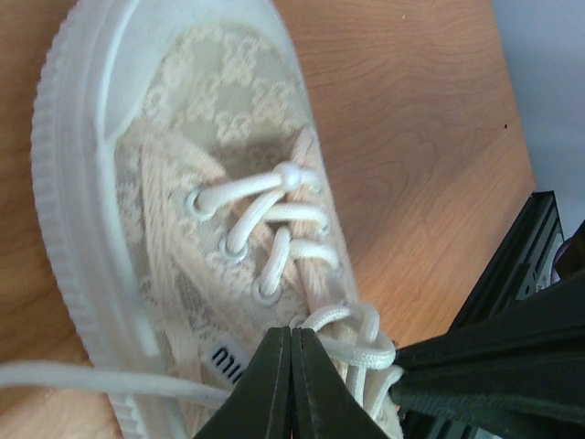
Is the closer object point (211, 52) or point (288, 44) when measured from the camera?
point (211, 52)

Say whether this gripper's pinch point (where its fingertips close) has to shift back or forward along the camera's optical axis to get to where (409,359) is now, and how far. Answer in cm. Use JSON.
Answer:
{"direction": "forward", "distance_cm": 2.1}

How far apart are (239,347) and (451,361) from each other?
0.219 ft

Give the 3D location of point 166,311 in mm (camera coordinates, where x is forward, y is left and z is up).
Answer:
(94, 32, -24)

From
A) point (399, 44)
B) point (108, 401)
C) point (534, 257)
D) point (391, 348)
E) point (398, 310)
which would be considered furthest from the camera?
point (534, 257)

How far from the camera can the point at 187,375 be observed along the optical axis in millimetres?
93

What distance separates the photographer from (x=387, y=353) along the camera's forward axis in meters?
0.097

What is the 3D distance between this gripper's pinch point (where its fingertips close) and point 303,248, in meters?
0.031

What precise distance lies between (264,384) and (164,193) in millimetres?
56

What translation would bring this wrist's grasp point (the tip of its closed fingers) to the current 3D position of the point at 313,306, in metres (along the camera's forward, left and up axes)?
(0.011, -0.006, 0.009)

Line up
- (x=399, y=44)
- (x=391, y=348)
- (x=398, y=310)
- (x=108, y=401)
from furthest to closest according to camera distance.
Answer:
(x=399, y=44)
(x=398, y=310)
(x=108, y=401)
(x=391, y=348)

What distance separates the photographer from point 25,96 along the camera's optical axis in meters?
0.117

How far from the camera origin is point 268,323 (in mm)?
101

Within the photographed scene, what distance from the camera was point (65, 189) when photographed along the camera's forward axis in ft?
0.319

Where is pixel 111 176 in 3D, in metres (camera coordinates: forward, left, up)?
(0.092, 0.046, 0.011)

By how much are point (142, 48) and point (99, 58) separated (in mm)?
11

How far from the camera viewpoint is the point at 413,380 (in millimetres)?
112

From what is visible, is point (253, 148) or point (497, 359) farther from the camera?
point (253, 148)

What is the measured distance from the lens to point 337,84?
0.760ft

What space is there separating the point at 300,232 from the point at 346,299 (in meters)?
0.027

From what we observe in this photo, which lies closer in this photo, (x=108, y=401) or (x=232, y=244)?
(x=232, y=244)

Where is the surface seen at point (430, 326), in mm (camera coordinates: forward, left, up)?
(278, -111, -83)

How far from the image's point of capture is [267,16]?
12.6 centimetres

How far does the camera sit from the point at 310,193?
0.127 m

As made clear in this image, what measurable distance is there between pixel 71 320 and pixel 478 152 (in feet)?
1.317

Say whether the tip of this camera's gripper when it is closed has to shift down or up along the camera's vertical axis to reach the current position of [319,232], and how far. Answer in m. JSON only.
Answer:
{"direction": "up", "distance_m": 0.030}

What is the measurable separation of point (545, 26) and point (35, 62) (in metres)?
0.632
